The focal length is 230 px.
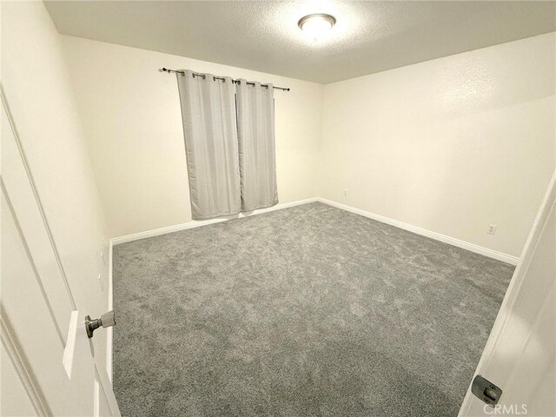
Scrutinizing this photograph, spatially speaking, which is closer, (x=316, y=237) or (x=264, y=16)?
(x=264, y=16)

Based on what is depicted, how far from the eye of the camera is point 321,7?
1.66m

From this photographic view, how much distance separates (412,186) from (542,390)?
320cm

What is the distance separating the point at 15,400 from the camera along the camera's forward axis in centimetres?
27

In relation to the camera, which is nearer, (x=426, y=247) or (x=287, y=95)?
(x=426, y=247)

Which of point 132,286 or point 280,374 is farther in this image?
point 132,286

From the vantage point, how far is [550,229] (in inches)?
16.2

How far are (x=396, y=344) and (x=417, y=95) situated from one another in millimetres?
2949

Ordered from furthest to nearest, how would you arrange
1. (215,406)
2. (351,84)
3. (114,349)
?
1. (351,84)
2. (114,349)
3. (215,406)

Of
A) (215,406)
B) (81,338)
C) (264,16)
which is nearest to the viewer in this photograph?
(81,338)

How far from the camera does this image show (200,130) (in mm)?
3020

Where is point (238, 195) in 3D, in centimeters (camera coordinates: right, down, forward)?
(-61, -20, 359)

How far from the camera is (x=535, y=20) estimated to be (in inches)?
72.3

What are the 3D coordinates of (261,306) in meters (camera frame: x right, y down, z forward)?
(-0.13, 0.79, 1.87)

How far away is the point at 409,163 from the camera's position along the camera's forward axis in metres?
3.21

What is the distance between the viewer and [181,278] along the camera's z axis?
221 centimetres

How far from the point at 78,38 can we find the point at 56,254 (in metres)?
2.75

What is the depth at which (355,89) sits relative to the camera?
3658mm

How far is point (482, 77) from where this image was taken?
245 cm

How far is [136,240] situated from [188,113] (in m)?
1.75

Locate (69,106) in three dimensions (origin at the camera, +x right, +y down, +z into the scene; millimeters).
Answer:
(-1692, -827, 1869)

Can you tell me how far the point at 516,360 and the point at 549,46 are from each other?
9.98 ft

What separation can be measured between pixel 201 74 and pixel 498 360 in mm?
3401
